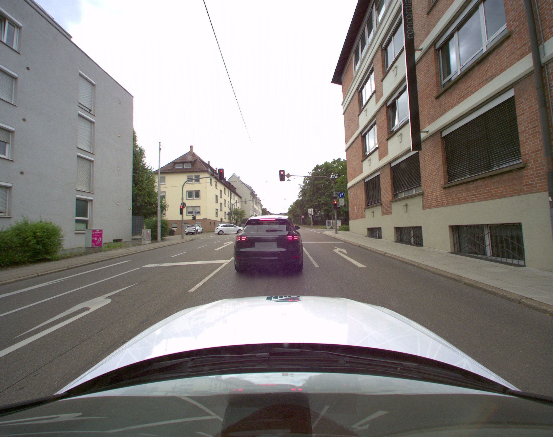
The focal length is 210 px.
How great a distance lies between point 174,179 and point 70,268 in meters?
33.2

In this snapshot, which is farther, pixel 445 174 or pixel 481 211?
pixel 445 174

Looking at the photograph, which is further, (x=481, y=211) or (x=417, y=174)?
(x=417, y=174)

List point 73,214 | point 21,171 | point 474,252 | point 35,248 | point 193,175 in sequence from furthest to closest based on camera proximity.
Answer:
point 193,175 > point 73,214 > point 21,171 > point 35,248 > point 474,252

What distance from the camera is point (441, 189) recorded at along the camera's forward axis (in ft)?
27.4

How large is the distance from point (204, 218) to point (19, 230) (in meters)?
29.1

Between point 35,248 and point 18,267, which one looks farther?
point 35,248

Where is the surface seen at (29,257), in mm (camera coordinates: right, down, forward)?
(-10327, 1641, 8522)

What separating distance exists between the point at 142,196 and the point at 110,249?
8.39 m

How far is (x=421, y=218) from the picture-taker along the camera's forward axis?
377 inches

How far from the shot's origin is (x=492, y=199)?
6.31 metres

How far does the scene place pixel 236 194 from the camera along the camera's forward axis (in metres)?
62.4

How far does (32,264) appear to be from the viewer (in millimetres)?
8493

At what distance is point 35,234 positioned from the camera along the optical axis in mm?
8581

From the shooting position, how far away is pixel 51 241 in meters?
9.09

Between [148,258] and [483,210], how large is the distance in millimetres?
13046

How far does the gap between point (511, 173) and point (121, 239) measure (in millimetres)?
22328

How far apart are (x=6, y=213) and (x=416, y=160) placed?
784 inches

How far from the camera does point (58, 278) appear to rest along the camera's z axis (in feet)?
21.5

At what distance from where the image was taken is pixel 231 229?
27.6 metres

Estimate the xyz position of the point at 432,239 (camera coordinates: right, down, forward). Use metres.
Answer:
(6.54, 0.95, 8.87)

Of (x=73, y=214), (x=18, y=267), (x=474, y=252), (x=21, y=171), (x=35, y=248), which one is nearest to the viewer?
(x=474, y=252)

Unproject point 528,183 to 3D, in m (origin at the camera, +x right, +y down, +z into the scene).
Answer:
(6.47, -0.86, 5.39)
